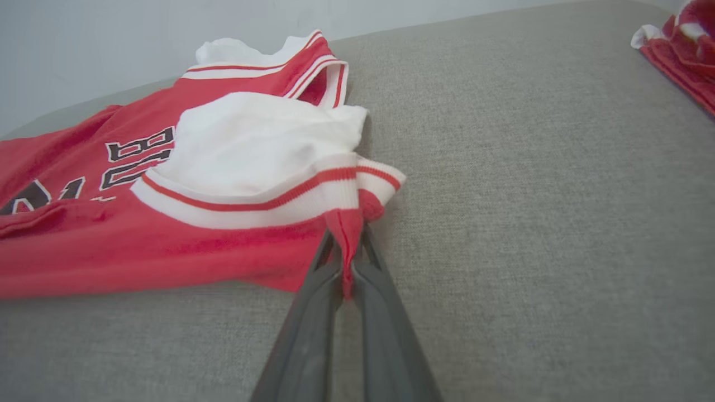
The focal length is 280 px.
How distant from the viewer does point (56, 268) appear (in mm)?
144

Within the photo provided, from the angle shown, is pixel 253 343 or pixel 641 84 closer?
pixel 253 343

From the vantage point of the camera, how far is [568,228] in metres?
0.117

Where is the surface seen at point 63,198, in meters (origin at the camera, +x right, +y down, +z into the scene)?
(-0.218, -0.017, 0.192)

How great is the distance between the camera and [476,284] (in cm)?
11.0

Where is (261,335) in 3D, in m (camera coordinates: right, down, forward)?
(-0.040, 0.047, 0.113)

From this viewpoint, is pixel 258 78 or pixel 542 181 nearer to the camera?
pixel 542 181

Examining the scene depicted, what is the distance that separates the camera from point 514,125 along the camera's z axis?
0.161 metres

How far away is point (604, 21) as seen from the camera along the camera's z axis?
245 millimetres

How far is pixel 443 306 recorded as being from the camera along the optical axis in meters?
0.107

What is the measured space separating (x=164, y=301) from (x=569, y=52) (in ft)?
1.052

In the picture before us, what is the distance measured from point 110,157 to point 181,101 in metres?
0.076

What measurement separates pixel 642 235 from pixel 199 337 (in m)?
0.193

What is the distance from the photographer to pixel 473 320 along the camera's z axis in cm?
10.2

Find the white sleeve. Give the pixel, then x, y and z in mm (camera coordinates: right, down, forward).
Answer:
(262, 139), at (-56, -48, 159)

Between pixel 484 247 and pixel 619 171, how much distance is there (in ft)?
0.270

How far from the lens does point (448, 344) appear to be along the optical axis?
0.324 ft

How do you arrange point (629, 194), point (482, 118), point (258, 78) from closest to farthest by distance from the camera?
point (629, 194) < point (482, 118) < point (258, 78)
